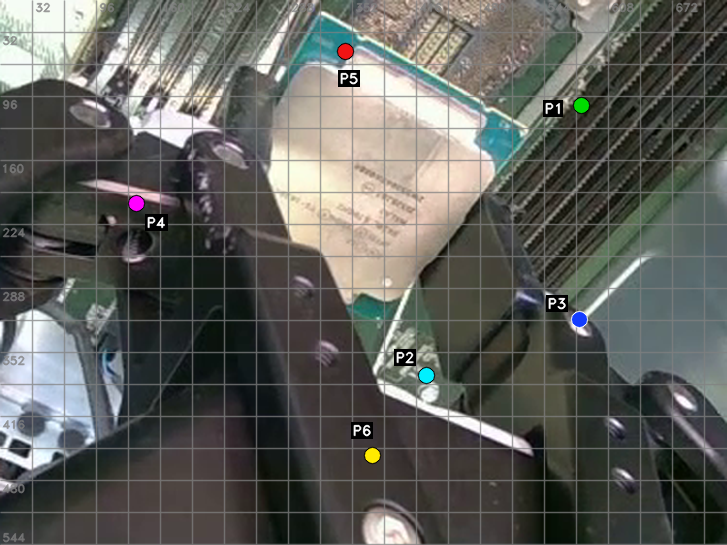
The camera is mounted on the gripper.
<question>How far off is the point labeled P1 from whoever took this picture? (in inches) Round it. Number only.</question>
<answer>9</answer>
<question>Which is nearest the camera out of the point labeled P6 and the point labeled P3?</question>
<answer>point labeled P6</answer>
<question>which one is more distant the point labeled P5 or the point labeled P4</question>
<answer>point labeled P5</answer>
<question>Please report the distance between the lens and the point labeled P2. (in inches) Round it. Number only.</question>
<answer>11</answer>
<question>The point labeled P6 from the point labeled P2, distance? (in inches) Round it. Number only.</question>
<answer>8</answer>
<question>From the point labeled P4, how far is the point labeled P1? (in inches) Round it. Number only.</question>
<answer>6</answer>
